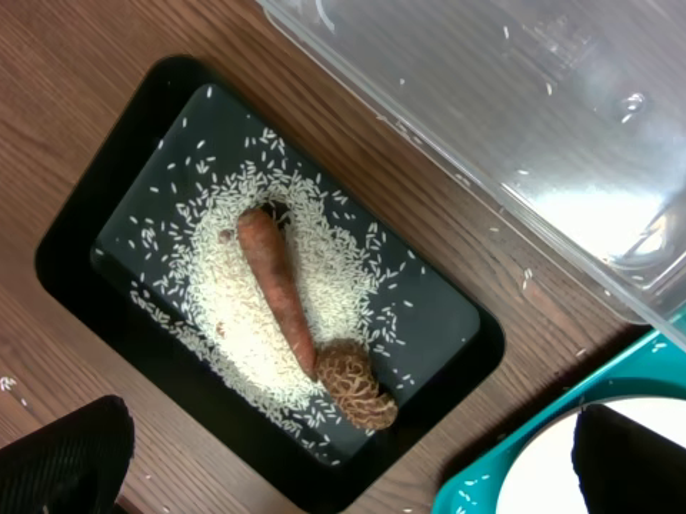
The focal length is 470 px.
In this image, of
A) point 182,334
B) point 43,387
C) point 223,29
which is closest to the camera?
point 223,29

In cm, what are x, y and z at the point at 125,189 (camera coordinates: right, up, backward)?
(-15.3, 4.8, -32.9)

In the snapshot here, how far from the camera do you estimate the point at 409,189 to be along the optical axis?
11.88 inches

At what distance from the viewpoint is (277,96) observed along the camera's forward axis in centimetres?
30.5

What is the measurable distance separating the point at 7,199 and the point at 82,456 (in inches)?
13.91

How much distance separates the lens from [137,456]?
0.377 m

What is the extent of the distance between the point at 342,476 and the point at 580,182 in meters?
0.261

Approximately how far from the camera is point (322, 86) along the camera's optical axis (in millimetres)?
299

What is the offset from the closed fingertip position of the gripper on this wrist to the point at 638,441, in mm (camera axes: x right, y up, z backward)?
(48, 3, 20)

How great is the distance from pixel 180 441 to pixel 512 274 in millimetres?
282

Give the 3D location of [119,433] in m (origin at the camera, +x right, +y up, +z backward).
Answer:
(-0.044, -0.035, -0.092)

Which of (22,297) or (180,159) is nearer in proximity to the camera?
(180,159)

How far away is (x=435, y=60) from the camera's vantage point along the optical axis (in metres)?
0.281

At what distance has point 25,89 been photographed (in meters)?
0.335

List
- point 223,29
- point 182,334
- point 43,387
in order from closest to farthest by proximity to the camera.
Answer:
point 223,29 < point 182,334 < point 43,387

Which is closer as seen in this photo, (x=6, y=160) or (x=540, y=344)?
(x=540, y=344)

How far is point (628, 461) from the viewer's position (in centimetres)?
7.6

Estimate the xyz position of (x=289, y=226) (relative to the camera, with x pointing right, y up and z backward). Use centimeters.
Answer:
(-3.6, 2.1, -31.6)

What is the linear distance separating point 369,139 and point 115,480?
9.79 inches

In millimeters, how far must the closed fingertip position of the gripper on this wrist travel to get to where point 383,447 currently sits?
255

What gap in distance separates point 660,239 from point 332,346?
0.718ft

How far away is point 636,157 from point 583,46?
7.3cm

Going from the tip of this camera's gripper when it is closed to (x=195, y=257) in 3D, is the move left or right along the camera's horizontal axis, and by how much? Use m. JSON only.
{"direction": "left", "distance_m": 0.106}

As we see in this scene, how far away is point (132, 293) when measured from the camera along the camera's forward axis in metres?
0.347

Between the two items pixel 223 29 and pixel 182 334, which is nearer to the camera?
pixel 223 29

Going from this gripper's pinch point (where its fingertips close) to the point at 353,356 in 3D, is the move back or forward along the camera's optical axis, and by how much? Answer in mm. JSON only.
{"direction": "forward", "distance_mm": 213}

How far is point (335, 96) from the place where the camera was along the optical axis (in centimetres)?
29.9
